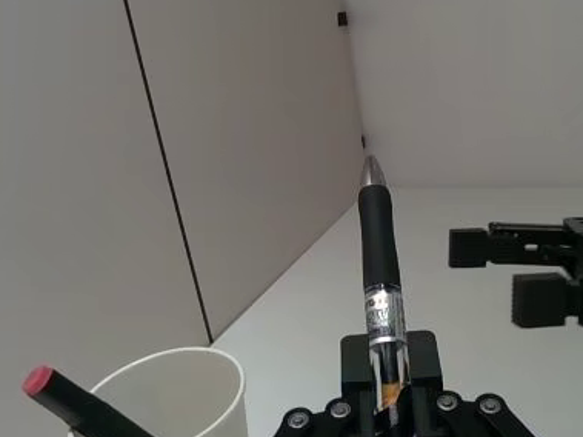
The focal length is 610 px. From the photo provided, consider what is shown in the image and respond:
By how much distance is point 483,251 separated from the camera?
0.962 ft

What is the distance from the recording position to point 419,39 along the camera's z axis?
0.767 m

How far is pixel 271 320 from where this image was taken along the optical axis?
0.604 metres

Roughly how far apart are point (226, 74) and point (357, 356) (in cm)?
46.9

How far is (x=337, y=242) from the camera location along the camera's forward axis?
747 millimetres

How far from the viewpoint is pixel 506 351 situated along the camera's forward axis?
49.8 centimetres

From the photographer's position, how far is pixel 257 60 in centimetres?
63.5

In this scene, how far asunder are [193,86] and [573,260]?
380 mm

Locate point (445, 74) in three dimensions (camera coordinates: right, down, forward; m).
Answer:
(0.203, -0.190, 0.772)

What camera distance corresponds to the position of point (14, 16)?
40.4 cm

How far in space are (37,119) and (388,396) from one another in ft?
1.135

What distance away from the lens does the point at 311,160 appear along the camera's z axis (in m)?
0.742

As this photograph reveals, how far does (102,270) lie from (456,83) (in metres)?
0.508

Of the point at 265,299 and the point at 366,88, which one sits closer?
the point at 265,299

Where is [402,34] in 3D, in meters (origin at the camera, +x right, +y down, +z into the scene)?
(0.146, -0.243, 0.773)

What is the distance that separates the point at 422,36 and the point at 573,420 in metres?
0.515

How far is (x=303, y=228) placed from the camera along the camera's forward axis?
0.735 m

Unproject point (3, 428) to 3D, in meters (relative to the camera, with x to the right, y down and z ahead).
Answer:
(-0.178, 0.130, 0.419)

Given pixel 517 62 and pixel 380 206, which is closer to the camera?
pixel 380 206

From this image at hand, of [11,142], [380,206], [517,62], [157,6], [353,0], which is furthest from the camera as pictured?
[353,0]

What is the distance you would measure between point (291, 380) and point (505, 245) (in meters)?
0.271

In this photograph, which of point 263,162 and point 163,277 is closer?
point 163,277

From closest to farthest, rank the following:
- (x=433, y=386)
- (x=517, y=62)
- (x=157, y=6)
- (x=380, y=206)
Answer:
1. (x=433, y=386)
2. (x=380, y=206)
3. (x=157, y=6)
4. (x=517, y=62)
